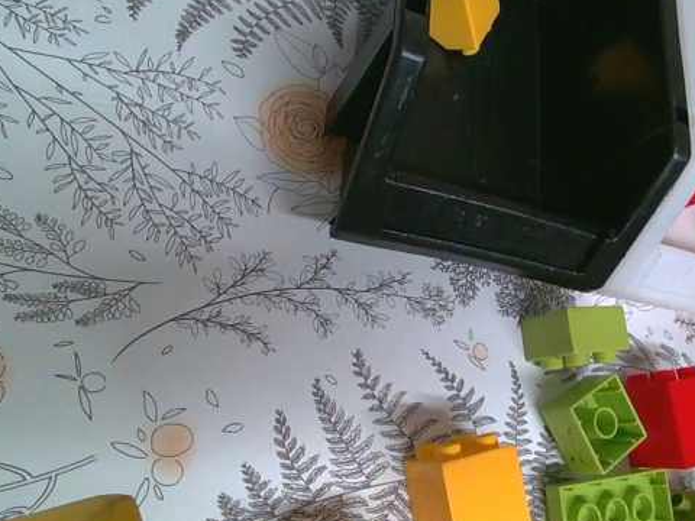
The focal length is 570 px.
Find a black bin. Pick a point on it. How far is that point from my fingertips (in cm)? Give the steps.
Where the fingertips would meet: at (422, 516), depth ≈ 9.4 cm
Black bin: at (524, 157), depth ≈ 27.5 cm
Ahead = object depth − fingertip depth = 27.5 − 9.4 = 18.1 cm
Right of the fingertips ≈ 5.3 cm
Down from the fingertips ≈ -10.9 cm
Straight-line distance = √(ahead² + right² + down²) = √(18.1² + 5.3² + (-10.9)²) = 21.8 cm
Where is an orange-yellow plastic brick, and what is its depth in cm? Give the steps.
Location: (469, 505)
Edges: (415, 516), (524, 494)
Apparent size = √((524 − 415)² + (516 − 494)²) = 111 px
Physical size ≈ 4.1 cm
Distance = focal length × physical size ÷ apparent size = 570 × 4.1 ÷ 111 = 21.1 cm
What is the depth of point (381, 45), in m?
0.176
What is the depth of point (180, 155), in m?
0.204
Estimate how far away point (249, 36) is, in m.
0.226
